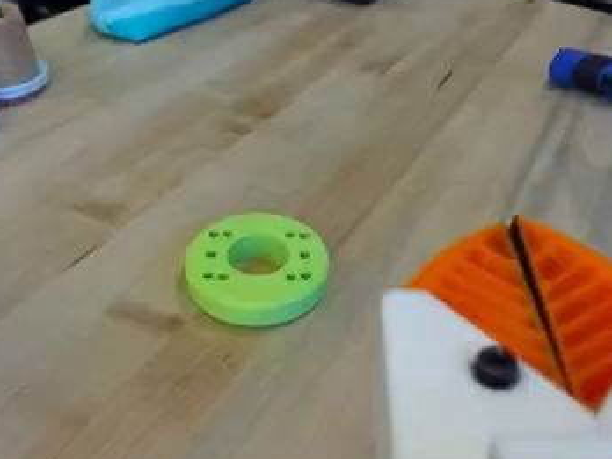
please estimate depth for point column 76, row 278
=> 40.6 cm
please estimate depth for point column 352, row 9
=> 79.2 cm
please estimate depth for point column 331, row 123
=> 56.9 cm
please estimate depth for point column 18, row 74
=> 56.2 cm
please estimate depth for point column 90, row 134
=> 53.6 cm
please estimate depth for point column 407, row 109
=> 59.7 cm
